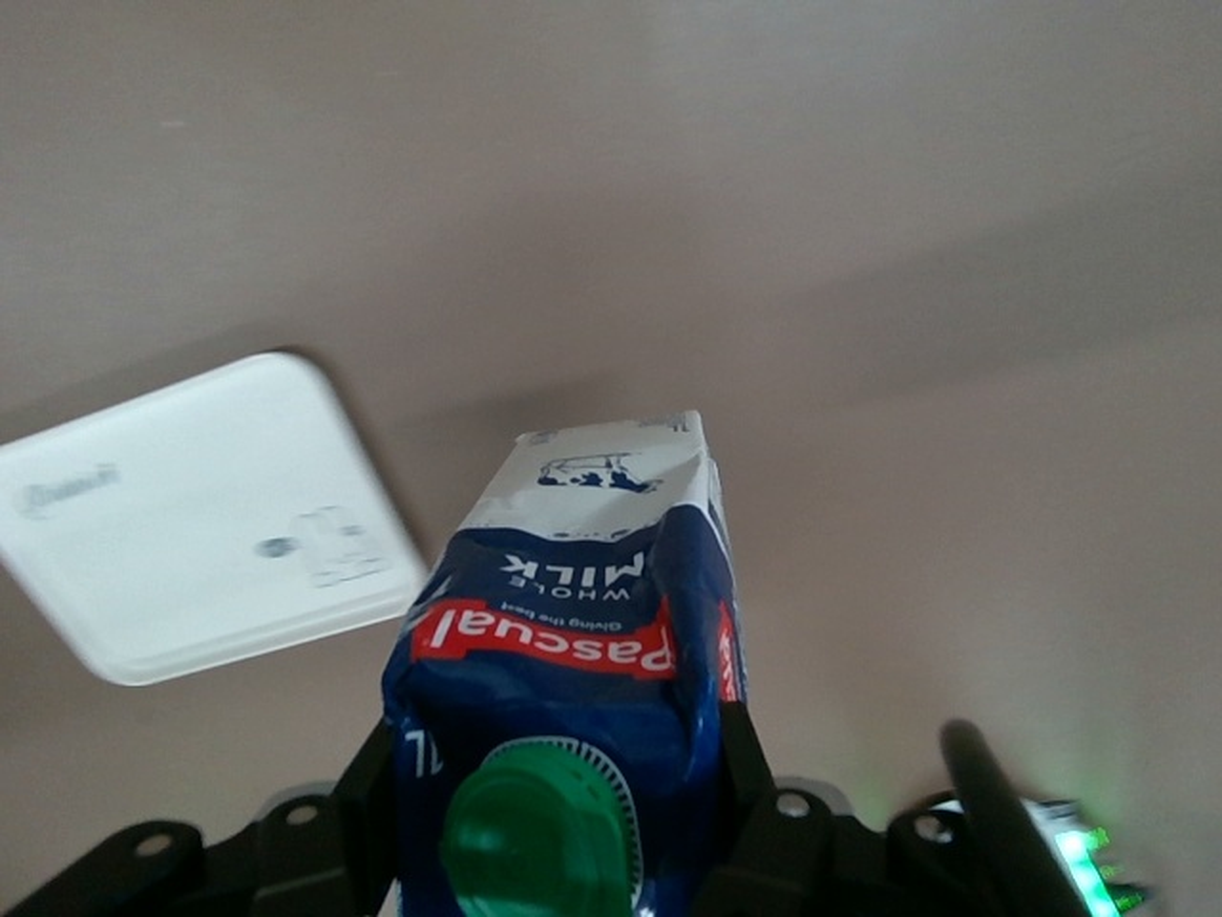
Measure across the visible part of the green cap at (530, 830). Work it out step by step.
Actual span ~ 2.9 cm
Endpoints: (443, 830), (627, 830)
Span in pixels = 627 - 443 = 184 px
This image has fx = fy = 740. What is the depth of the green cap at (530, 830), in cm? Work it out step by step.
Depth = focal length * actual span / span in pixels = 740 * 2.9 / 184 = 11.7 cm
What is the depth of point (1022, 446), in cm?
49.5
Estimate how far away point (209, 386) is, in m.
0.501
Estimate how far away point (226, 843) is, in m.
0.112
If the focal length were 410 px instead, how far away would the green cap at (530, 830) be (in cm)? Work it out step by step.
Depth = focal length * actual span / span in pixels = 410 * 2.9 / 184 = 6.5 cm
